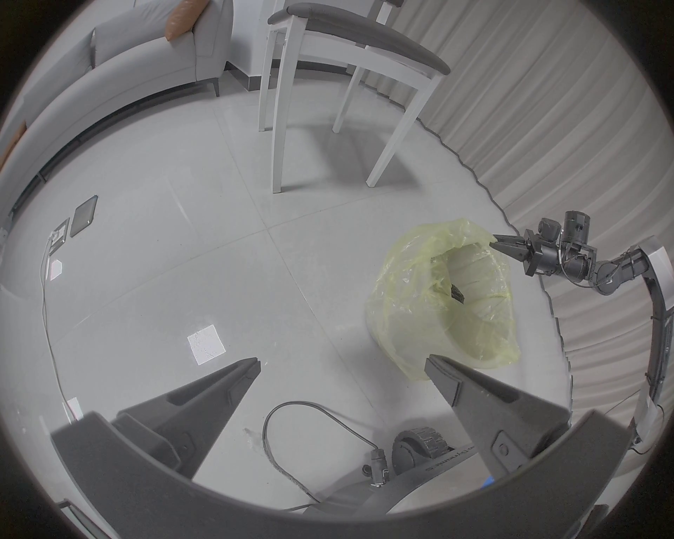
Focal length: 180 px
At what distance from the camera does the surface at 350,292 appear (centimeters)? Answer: 43.5 cm
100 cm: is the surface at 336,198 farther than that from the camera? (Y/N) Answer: N
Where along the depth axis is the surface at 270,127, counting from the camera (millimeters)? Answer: 607 mm
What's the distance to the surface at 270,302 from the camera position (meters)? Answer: 0.371 m
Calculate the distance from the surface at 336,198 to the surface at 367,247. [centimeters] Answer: 18.7 cm
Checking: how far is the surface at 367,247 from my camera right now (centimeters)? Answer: 50.2 cm
